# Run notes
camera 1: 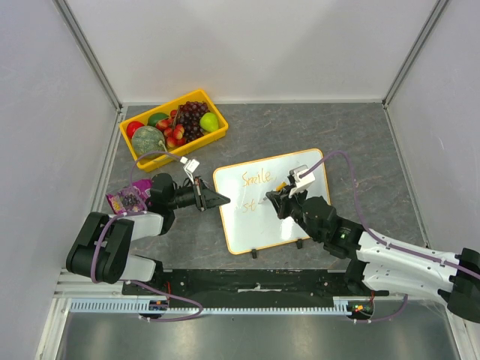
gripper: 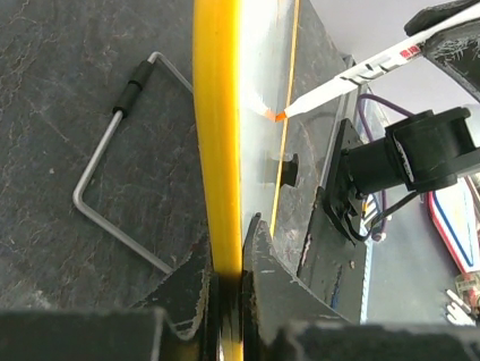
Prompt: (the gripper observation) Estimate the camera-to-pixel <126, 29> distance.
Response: 322 mm

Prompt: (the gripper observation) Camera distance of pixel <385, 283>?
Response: 576 mm

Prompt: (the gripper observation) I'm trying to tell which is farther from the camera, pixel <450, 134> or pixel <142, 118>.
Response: pixel <450, 134>

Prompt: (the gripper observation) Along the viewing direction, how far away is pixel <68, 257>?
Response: 231 mm

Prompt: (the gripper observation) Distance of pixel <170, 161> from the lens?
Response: 317 mm

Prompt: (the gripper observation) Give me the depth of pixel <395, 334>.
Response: 34 mm

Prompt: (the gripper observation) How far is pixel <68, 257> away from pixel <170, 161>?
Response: 109 mm

